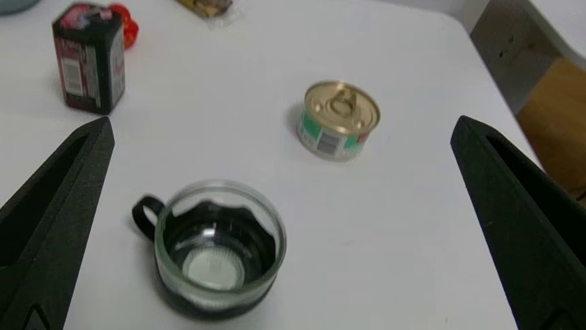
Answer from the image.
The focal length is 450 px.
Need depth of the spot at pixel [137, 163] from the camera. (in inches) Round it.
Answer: 13
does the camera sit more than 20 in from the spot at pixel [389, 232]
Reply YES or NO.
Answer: NO
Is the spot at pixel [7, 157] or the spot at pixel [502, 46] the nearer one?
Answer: spot at pixel [7, 157]
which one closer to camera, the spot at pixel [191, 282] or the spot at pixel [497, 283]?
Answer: spot at pixel [191, 282]
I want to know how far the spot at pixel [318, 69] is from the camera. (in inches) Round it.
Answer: 19
